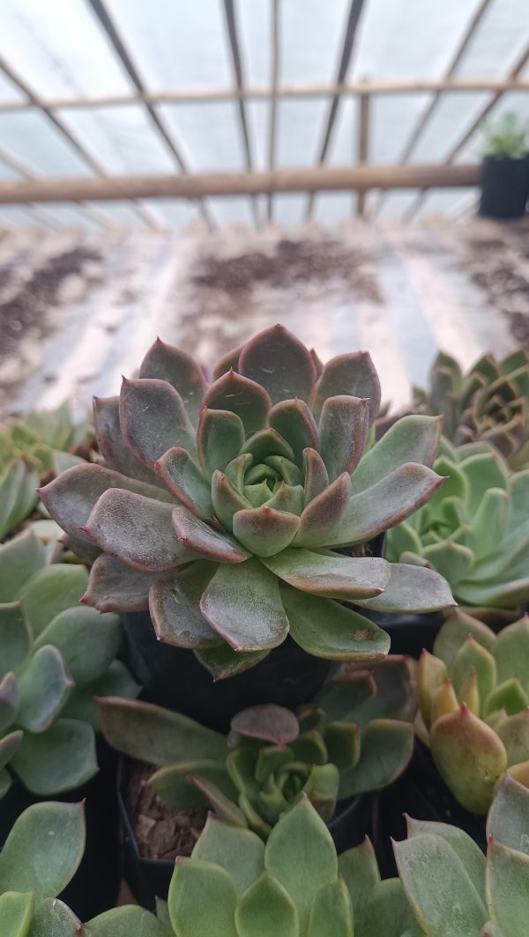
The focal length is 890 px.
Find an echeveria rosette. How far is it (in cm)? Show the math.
Position in the image: (252, 503)
Endpoints: (47, 486), (415, 509)
Size in pixels = √((415 − 47)² + (509 − 486)²) = 369 px
True size ≈ 11.4 cm
Depth = focal length × true size ÷ size in pixels = 890 × 11.4 ÷ 369 = 27.5 cm
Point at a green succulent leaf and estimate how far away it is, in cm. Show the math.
Position in the image: (158, 733)
Endpoints: (100, 717), (226, 752)
Size in pixels = √((226 − 100)² + (752 − 717)²) = 131 px
True size ≈ 4.4 cm
Depth = focal length × true size ÷ size in pixels = 890 × 4.4 ÷ 131 = 29.9 cm
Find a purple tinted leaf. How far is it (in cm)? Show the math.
Position in the image: (86, 495)
Endpoints: (44, 503), (160, 488)
Size in pixels = √((160 − 44)² + (503 − 488)²) = 117 px
True size ≈ 3.7 cm
Depth = focal length × true size ÷ size in pixels = 890 × 3.7 ÷ 117 = 28.1 cm
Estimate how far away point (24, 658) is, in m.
0.305
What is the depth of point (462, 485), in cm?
36.7
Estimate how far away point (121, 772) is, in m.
0.320
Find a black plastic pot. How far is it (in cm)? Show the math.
Position in the image: (162, 869)
Endpoints: (122, 862), (370, 817)
Size in pixels = √((370 − 122)² + (862 − 817)²) = 252 px
True size ≈ 8.5 cm
Depth = focal length × true size ÷ size in pixels = 890 × 8.5 ÷ 252 = 30.0 cm
